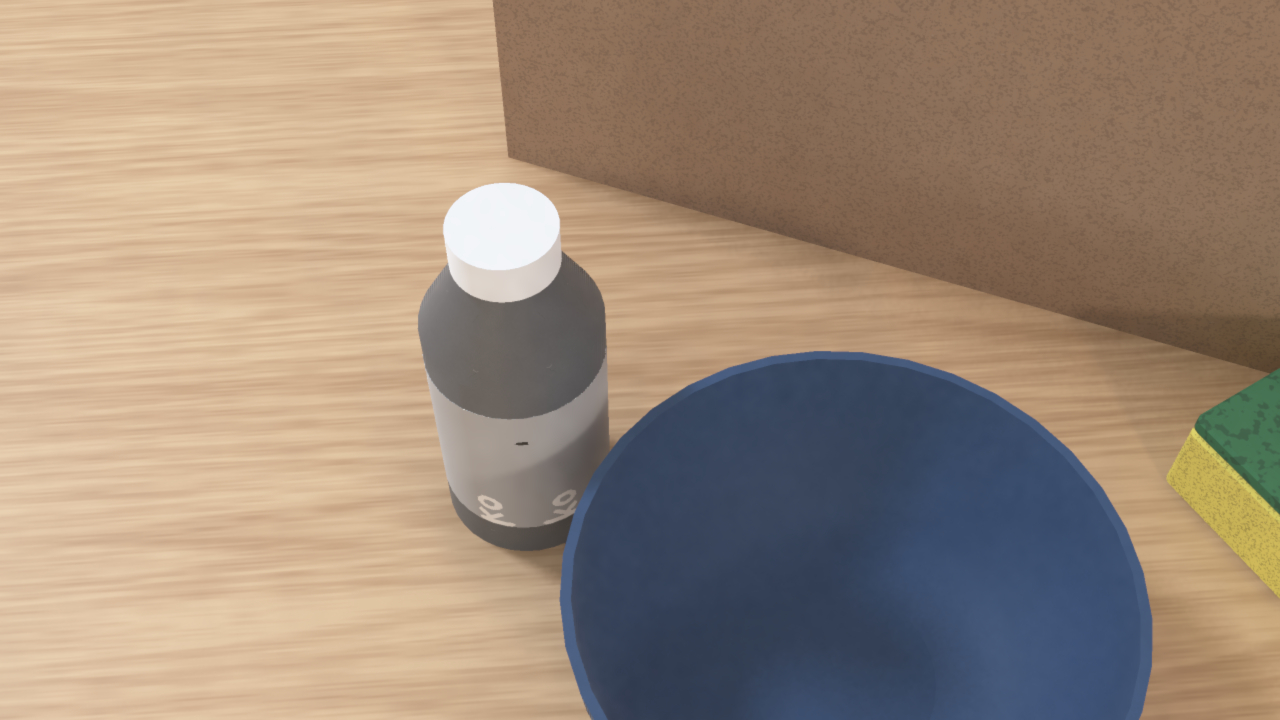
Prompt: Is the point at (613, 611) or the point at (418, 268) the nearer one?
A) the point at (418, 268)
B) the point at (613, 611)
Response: B)

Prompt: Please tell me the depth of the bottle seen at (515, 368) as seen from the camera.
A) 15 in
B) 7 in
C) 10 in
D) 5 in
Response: A)

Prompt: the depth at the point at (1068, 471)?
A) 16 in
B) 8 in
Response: A)

